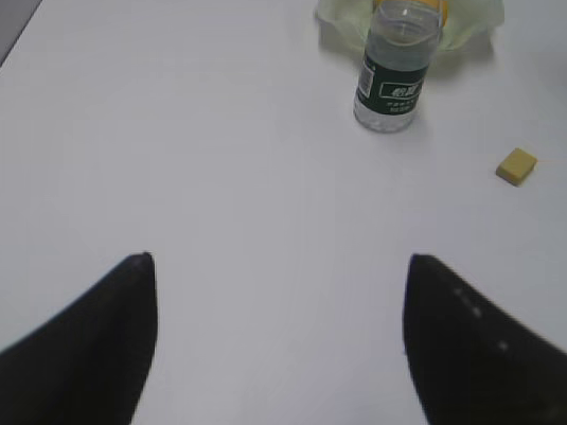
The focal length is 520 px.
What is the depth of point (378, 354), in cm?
35.5
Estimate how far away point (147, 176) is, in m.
0.459
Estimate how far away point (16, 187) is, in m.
0.447
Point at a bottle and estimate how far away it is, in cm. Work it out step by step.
Position in the image: (405, 33)
Edge pixels: (371, 27), (436, 45)
Span in the image = √((436 − 371)² + (45 − 27)²) = 67 px
Actual span ≈ 5.6 cm
Distance = focal length × actual span / span in the image = 520 × 5.6 / 67 = 43.5 cm
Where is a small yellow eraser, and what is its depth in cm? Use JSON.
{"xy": [515, 167], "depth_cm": 45.9}
